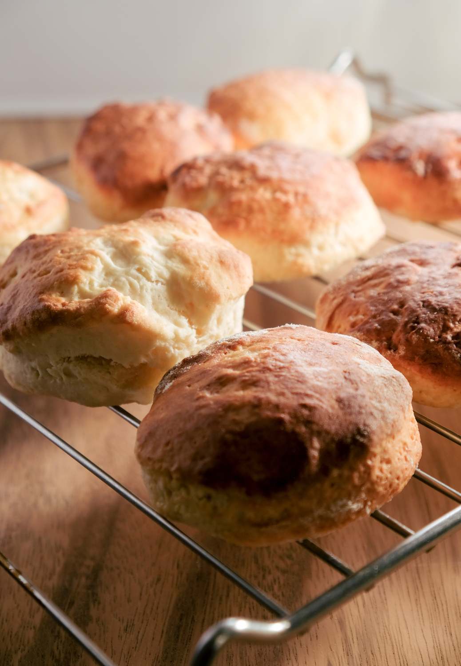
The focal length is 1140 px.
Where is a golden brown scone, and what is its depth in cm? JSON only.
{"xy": [278, 436], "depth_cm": 28.0}
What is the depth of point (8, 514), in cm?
35.0
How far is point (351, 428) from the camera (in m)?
0.28
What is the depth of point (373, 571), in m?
0.27
